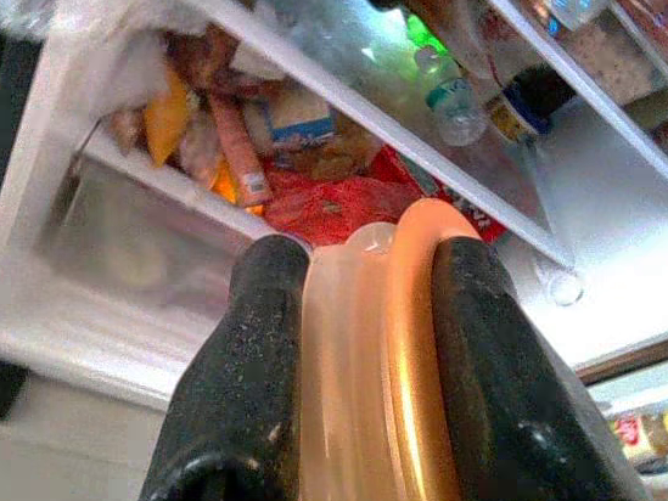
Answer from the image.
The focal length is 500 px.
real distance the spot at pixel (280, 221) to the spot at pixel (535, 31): 14.7 inches
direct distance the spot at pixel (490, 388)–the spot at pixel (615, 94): 20.2 inches
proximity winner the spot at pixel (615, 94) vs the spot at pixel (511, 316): the spot at pixel (511, 316)
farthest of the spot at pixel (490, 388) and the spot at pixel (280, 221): the spot at pixel (280, 221)
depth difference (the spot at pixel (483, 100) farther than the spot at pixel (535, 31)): 7.1 inches
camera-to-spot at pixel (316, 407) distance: 3.0 inches
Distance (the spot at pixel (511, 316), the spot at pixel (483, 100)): 22.2 inches
